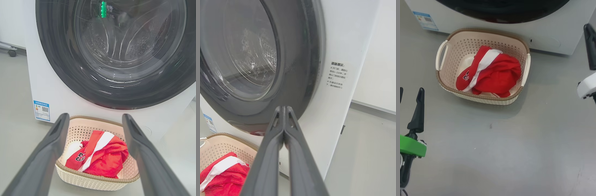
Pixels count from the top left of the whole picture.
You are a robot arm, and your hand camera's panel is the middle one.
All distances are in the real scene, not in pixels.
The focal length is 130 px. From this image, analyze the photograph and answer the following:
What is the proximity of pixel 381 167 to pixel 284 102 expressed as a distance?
52.2 centimetres

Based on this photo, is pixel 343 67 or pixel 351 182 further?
pixel 351 182

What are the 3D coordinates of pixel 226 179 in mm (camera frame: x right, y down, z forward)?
(-198, 228, 327)

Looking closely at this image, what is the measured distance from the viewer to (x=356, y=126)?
764 millimetres

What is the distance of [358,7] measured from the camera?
192 millimetres

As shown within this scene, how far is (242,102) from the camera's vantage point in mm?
353

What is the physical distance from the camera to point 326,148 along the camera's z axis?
0.32 m

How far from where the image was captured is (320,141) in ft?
1.03

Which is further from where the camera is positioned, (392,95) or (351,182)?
(392,95)

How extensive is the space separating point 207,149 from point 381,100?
0.87 m

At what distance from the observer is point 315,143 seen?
32.6 cm

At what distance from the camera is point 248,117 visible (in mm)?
340

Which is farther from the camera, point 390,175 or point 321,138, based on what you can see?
point 390,175

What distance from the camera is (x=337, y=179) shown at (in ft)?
1.58

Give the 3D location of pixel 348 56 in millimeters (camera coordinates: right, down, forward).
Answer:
(76, -62, 221)

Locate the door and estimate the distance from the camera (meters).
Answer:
[294, 67], 0.227 meters

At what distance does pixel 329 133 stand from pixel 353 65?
147mm

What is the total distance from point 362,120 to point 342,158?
1.066 feet
